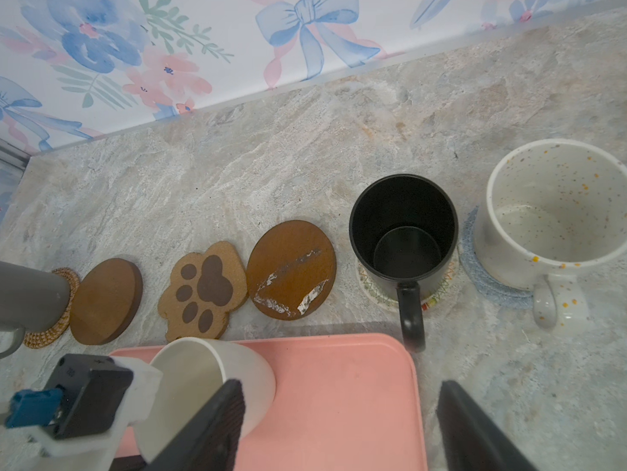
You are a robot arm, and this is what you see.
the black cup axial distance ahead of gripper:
8.7in
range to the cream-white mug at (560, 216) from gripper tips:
10.8in
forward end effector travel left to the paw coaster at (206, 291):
9.3in
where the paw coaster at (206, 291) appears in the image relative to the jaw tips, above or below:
above
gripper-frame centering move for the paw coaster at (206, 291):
7.0in left / 5.5in down
